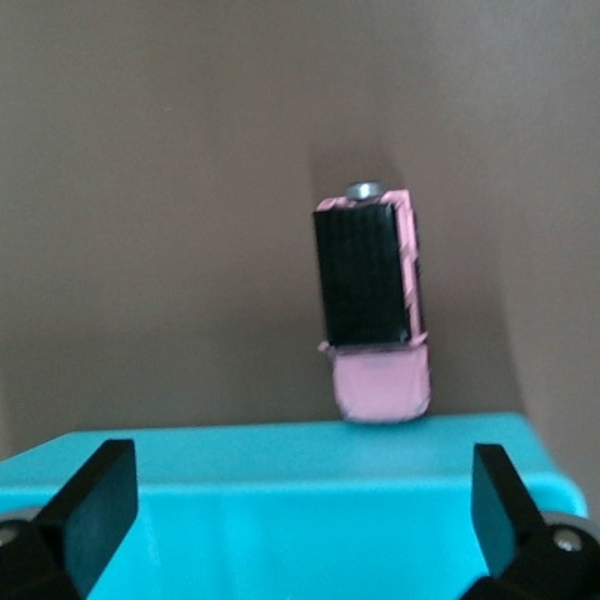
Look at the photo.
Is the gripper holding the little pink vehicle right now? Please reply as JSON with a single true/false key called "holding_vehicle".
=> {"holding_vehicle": false}
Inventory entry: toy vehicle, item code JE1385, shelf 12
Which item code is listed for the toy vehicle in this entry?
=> JE1385
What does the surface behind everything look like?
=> It is a plain, smooth, brownish-grey surface with soft shadows on it.
Gripper needs to go left or right to reach the jeep seen at column 374, row 297?
=> Right.
the depth at the jeep seen at column 374, row 297, in mm?
=> 278 mm.
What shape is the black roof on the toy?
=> The black roof is a long rectangle.
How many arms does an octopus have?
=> Eight
